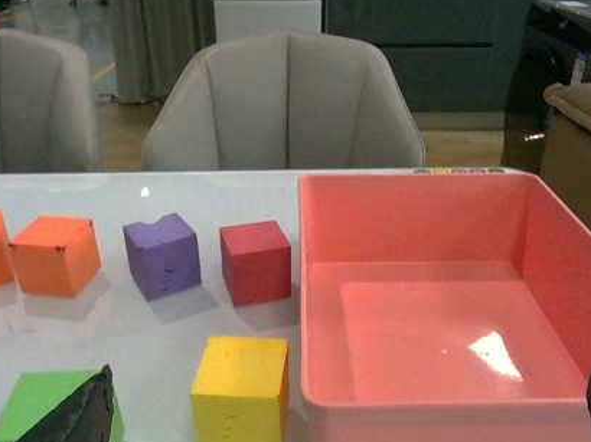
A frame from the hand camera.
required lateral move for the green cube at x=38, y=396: left
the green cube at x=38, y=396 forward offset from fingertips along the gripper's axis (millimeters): 201
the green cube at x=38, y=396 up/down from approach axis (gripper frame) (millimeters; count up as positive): -201
